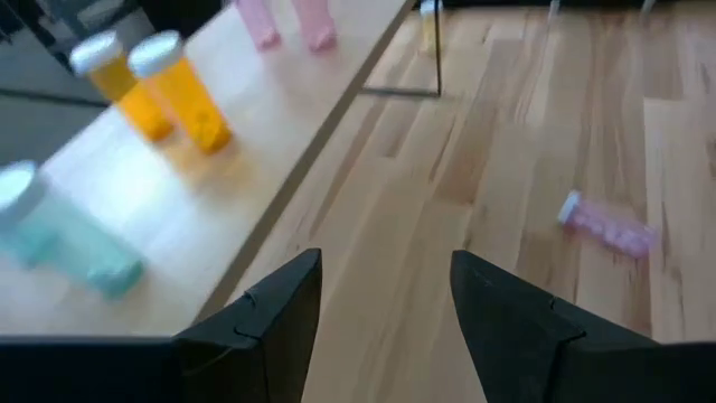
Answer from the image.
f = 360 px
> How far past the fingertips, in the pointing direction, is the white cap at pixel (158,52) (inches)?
I'd say 3.7in.
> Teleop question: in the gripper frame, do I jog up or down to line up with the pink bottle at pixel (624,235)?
It's down in the gripper's frame.
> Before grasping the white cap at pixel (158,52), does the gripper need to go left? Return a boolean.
true
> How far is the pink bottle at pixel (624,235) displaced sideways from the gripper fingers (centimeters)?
18.9cm right, more or less.
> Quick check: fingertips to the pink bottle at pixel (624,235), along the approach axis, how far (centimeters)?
That'd be 15.1cm.
